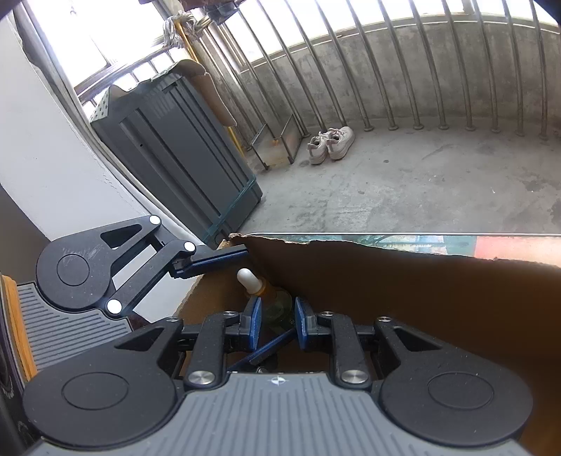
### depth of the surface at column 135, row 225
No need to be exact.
About 14 cm.

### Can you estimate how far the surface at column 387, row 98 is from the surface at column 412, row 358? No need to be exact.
About 135 cm.

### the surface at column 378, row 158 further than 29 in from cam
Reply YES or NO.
YES.

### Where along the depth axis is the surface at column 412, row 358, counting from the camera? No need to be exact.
About 6 cm.

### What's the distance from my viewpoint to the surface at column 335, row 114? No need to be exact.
About 131 cm.

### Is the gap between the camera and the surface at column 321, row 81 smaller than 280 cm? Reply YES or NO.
YES.

